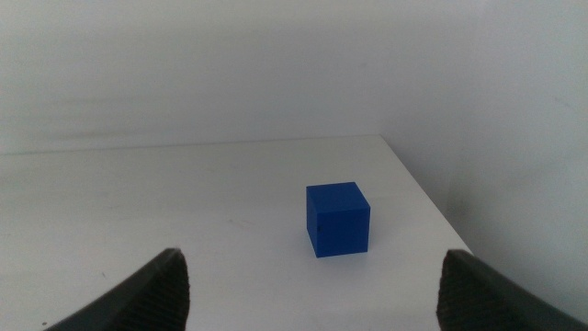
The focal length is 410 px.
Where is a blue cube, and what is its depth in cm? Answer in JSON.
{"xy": [337, 218], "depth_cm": 38.0}
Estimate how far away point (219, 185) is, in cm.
53.4
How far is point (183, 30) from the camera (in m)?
0.58
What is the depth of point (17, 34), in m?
0.56
